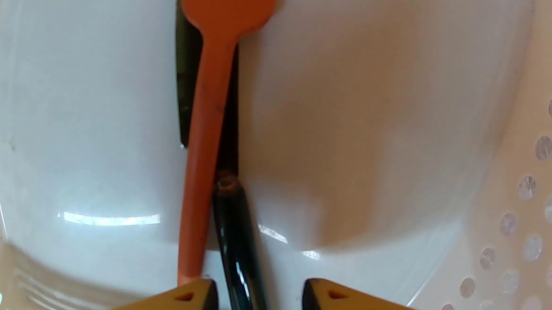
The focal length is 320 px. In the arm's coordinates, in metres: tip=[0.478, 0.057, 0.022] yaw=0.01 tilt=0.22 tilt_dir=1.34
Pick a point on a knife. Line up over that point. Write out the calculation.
Knife: at (240, 243)
Going straight down, the gripper lands at: (260, 278)
Gap right in the picture ≈ -0.006 m
Gap up in the picture ≈ 0.013 m
Picture right, in the arm's axes = (cos(yaw), sin(yaw)) = (cos(0.01), sin(0.01)) = (1.000, 0.010)
Picture up, in the arm's axes = (-sin(yaw), cos(yaw)) = (-0.010, 1.000)
Move = gap right × picture right + gap up × picture up = -0.006 × (1.000, 0.010) + 0.013 × (-0.010, 1.000) = (-0.006, 0.013) m
Target = tip + move = (0.478, 0.057) + (-0.006, 0.013) = (0.472, 0.070) m
Length of the move = √((-0.006)² + 0.013²) = 0.014 m
Lined up already (within 0.02 m)? 0.014 < 0.02, so yes
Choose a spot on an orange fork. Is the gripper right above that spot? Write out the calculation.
Orange fork: at (211, 92)
Going straight down, the gripper lands at: (260, 278)
Gap right in the picture ≈ -0.012 m
Gap up in the picture ≈ 0.058 m
Picture right, in the arm's axes = (cos(yaw), sin(yaw)) = (cos(0.01), sin(0.01)) = (1.000, 0.010)
Picture up, in the arm's axes = (-sin(yaw), cos(yaw)) = (-0.010, 1.000)
Move = gap right × picture right + gap up × picture up = -0.012 × (1.000, 0.010) + 0.058 × (-0.010, 1.000) = (-0.013, 0.058) m
Target = tip + move = (0.478, 0.057) + (-0.013, 0.058) = (0.465, 0.115) m
Length of the move = √((-0.013)² + 0.058²) = 0.059 m
Lined up (within 0.02 m)? 0.059 ≥ 0.02, so no
